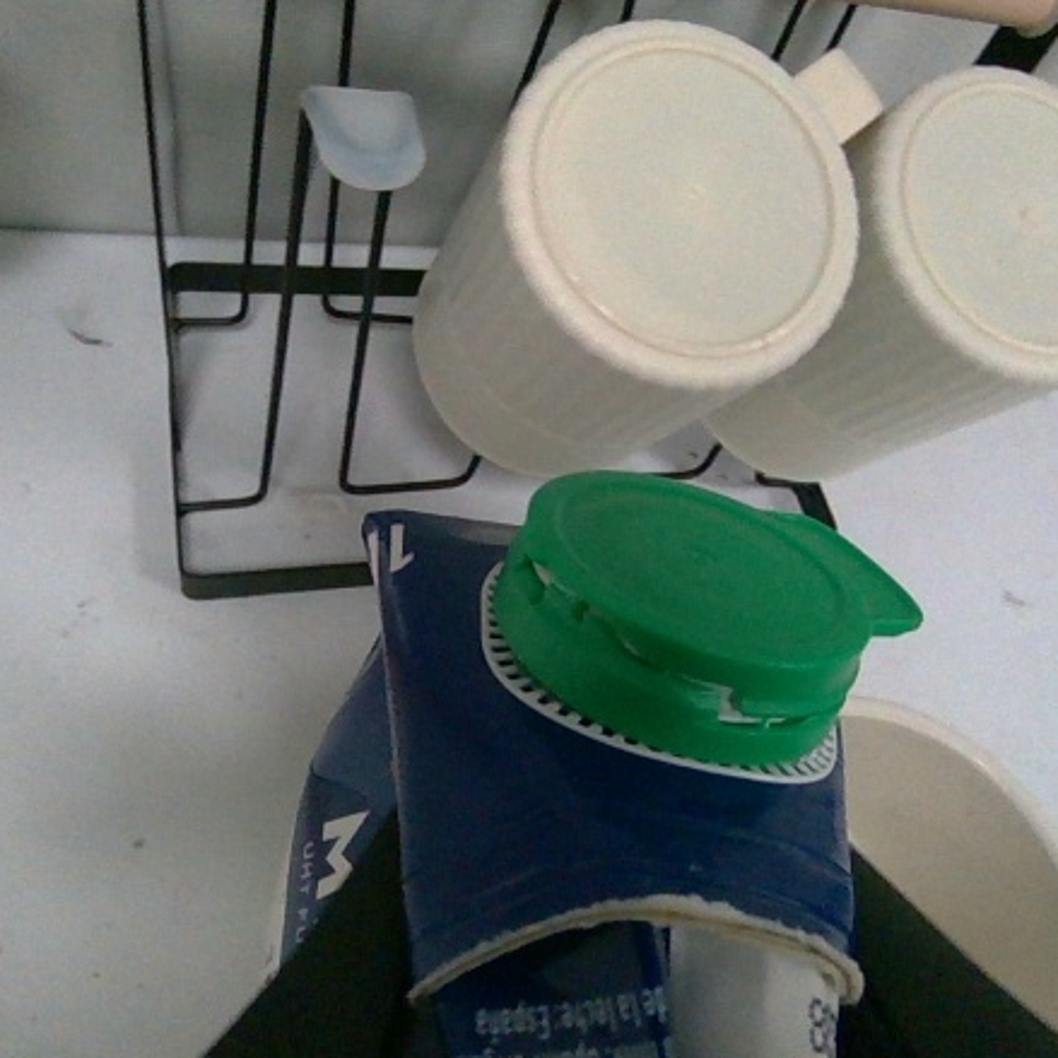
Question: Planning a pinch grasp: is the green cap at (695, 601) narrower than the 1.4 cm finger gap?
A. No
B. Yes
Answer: A.

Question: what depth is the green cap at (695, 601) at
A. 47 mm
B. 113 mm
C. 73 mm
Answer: C.

